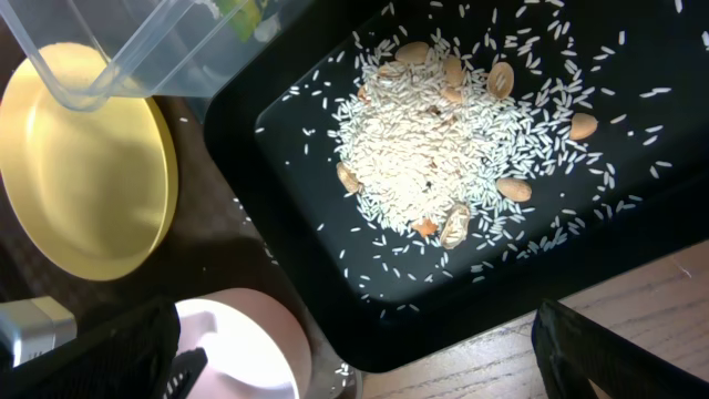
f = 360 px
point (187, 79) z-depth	19.2 centimetres
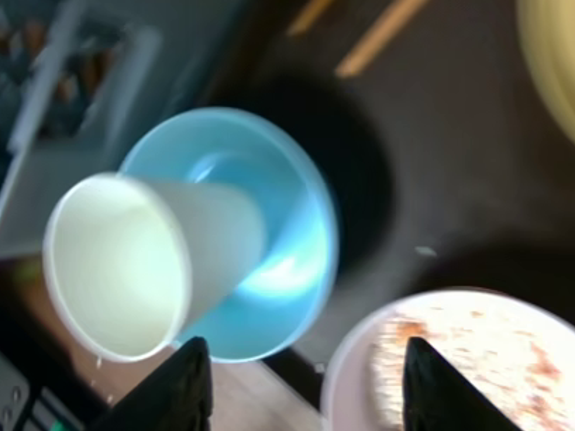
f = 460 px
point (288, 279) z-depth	24.9 centimetres
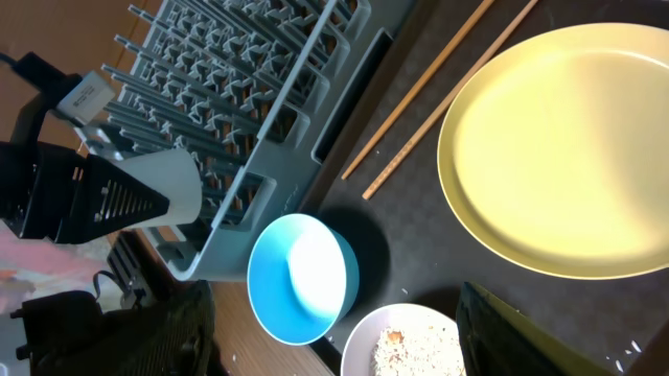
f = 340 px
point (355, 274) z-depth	32.1 centimetres
